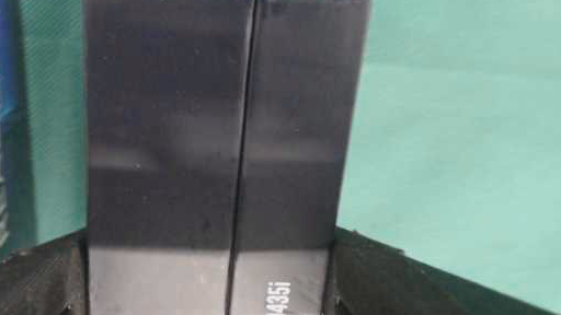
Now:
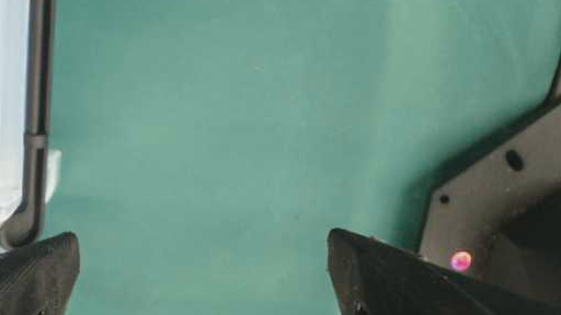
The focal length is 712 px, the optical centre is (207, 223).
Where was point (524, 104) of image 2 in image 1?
out of view
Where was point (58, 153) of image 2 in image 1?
out of view
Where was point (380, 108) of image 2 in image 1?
out of view
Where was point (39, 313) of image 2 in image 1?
on the gripper
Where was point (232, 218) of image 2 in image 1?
out of view
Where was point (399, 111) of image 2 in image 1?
out of view
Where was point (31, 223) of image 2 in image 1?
out of view
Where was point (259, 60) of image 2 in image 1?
out of view
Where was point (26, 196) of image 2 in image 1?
out of view
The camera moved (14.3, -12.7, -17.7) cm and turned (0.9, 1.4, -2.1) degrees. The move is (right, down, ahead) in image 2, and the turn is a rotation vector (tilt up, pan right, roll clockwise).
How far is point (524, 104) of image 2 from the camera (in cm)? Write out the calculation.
In image 1: out of view, so can't triangulate
Estimated depth ≈ 37.0 cm
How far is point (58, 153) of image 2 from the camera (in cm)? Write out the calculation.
In image 1: out of view, so can't triangulate
Estimated depth ≈ 38.3 cm
